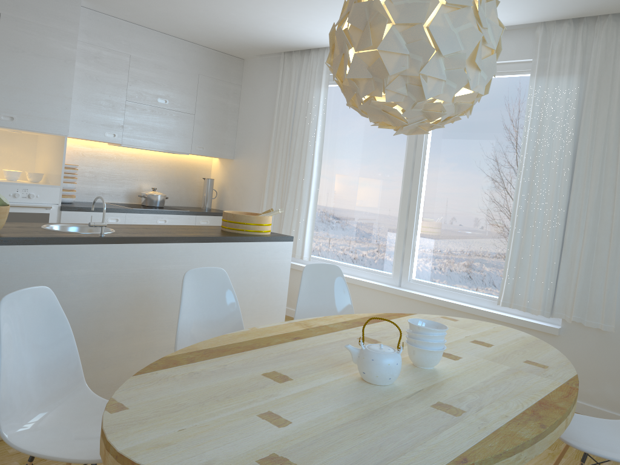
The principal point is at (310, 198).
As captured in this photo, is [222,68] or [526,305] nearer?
[526,305]

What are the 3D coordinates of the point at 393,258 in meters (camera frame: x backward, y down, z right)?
(-4.81, 0.54, 0.75)

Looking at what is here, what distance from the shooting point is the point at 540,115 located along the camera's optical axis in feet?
12.8

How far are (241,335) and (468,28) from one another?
142cm

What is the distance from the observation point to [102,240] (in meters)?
2.94

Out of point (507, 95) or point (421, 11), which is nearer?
point (421, 11)

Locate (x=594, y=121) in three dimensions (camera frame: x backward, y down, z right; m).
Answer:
(-3.63, -0.52, 1.93)

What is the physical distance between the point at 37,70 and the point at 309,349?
3.51 meters

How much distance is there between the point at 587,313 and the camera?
3.58m

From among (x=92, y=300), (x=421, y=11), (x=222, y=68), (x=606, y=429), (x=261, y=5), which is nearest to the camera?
(x=421, y=11)

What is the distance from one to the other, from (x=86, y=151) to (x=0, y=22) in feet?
4.89

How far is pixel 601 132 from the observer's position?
11.8 feet

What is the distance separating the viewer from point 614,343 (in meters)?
3.55

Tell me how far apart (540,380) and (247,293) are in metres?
2.23

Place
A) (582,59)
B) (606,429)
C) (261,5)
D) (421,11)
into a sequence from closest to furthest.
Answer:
(421,11)
(606,429)
(582,59)
(261,5)

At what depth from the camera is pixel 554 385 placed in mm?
1946

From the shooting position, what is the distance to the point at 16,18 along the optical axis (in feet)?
13.6

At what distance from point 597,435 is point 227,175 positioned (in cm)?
471

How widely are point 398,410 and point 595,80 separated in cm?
303

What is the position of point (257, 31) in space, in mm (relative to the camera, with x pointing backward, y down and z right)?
(-4928, -1535, -482)

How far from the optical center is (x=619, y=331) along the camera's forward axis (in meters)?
3.53

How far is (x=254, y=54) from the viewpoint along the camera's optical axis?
19.1ft

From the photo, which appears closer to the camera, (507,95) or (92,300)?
(92,300)
